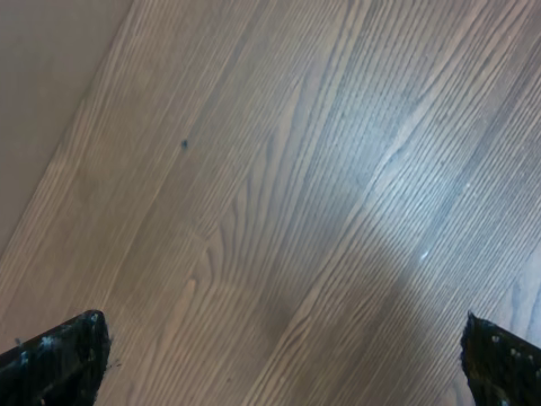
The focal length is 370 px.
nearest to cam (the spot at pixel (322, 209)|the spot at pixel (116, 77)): the spot at pixel (322, 209)
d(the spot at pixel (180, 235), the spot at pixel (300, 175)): 15.8 centimetres
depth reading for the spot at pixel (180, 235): 43.6 centimetres
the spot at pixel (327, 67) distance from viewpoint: 39.6 centimetres
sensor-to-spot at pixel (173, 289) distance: 43.4 centimetres
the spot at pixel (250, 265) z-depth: 40.6 centimetres
